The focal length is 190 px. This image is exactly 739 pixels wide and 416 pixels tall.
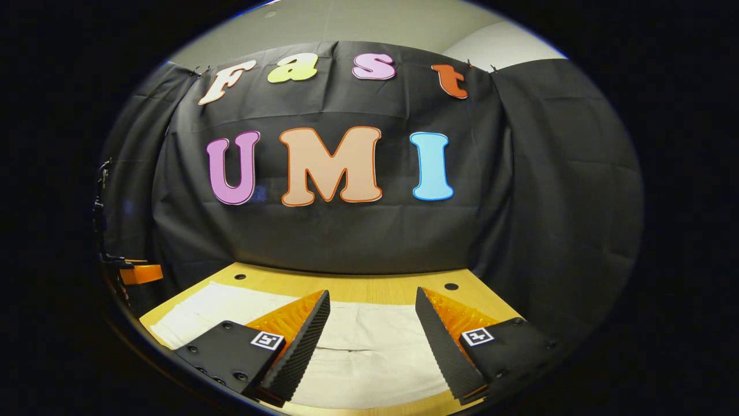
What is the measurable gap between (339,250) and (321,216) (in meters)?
0.147

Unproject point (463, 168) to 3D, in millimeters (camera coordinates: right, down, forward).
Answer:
(359, -193, 637)

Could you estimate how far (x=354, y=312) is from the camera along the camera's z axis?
17.06 inches

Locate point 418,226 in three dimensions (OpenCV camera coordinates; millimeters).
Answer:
(166, 54, 630)

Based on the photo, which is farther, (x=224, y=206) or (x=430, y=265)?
(x=430, y=265)

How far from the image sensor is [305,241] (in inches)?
23.59

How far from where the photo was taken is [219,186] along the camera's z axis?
48.5cm

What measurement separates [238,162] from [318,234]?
0.408m

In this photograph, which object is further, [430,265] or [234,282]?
[430,265]

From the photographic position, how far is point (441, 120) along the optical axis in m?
0.621

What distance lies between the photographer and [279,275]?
1.981 ft

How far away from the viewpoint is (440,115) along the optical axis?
2.031ft

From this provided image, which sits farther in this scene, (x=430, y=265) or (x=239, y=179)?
(x=430, y=265)

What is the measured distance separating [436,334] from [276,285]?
608 millimetres

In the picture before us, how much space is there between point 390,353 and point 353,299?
0.253 meters

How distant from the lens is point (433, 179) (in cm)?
61.4

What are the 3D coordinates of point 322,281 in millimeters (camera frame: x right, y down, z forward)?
(-173, 280, 613)

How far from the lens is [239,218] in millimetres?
535

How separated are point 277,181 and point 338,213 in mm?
232

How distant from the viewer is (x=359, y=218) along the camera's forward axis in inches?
23.57

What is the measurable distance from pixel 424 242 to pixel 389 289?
227 millimetres
